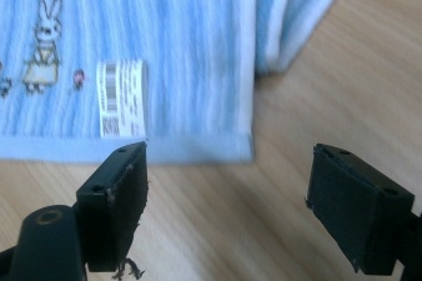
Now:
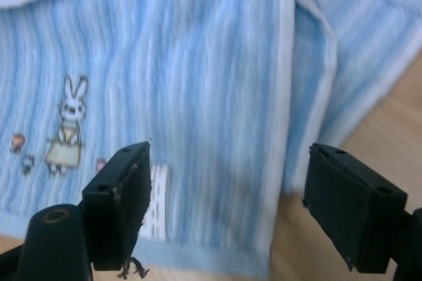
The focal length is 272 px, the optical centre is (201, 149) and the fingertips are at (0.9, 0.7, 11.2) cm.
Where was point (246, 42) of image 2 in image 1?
out of view
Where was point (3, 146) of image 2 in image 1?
out of view
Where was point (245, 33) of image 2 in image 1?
out of view
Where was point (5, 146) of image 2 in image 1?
out of view
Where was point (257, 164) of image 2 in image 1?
[229, 37]
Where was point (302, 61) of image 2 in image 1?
out of view
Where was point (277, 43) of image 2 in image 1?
out of view
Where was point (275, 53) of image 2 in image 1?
out of view
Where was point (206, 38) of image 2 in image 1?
out of view
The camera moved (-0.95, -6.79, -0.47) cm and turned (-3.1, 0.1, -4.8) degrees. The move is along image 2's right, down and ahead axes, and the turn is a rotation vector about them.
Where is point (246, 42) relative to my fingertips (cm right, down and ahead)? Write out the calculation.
In image 1: out of view, so can't triangulate
Depth by eye ≈ 15.2 cm
Right of the camera = (x - centre x) * depth / focal length = (246 - 201) * 15.2 / 272 = 2.5 cm
Down from the camera = (y - centre y) * depth / focal length = (42 - 149) * 15.2 / 272 = -6.0 cm
From the fingertips = (right, down, depth) - fingertips = (2.5, -6.0, 15.2) - (0.9, 0.7, 11.2) = (1.6, -6.7, 4.0) cm
If I closed now, would that point be between the fingertips? no
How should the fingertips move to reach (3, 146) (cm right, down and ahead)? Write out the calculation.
In image 1: out of view, so can't triangulate
Depth by eye ≈ 17.4 cm
Right of the camera = (x - centre x) * depth / focal length = (3 - 201) * 17.4 / 272 = -12.7 cm
Down from the camera = (y - centre y) * depth / focal length = (146 - 149) * 17.4 / 272 = -0.2 cm
From the fingertips = (right, down, depth) - fingertips = (-12.7, -0.2, 17.4) - (0.9, 0.7, 11.2) = (-13.6, -0.9, 6.2) cm
If I closed now, would that point be between the fingertips? no
